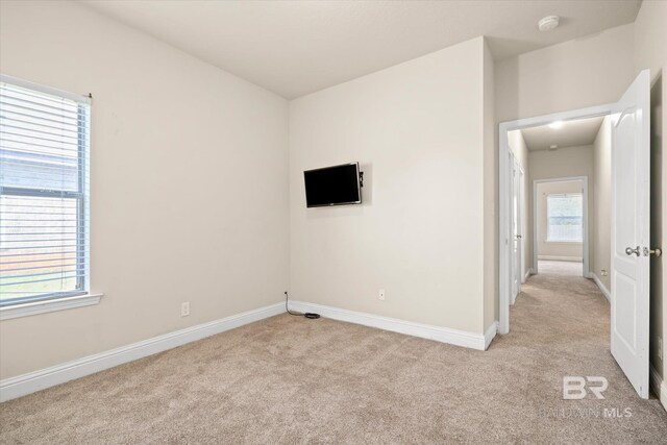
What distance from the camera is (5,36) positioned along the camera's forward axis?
2121 millimetres

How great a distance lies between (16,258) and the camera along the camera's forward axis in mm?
2170

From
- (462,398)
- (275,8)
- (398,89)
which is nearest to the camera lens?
(462,398)

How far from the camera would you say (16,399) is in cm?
212

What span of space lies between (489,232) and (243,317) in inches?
109

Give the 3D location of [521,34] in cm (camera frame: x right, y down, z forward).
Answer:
(168, -168, 288)

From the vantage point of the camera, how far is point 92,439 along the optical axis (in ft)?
5.63

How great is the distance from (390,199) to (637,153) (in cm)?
198

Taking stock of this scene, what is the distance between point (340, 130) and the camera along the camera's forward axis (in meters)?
3.91

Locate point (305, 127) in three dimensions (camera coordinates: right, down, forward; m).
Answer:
(-0.36, -1.24, 4.22)

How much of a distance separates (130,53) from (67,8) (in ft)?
1.51

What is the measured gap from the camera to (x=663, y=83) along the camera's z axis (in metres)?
2.03

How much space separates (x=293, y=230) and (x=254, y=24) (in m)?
2.41

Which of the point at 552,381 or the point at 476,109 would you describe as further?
the point at 476,109

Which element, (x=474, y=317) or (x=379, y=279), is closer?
(x=474, y=317)

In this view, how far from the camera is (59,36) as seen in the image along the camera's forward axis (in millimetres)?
2357

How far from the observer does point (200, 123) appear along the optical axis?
3.28m

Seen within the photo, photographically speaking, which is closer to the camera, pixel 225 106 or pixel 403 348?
pixel 403 348

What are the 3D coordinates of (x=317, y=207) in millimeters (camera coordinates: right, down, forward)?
(-206, -186, 4109)

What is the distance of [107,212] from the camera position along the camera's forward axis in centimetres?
260

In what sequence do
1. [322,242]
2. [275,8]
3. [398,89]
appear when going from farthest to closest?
[322,242] > [398,89] > [275,8]

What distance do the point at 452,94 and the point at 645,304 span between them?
7.22 ft

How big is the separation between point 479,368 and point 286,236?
2701mm
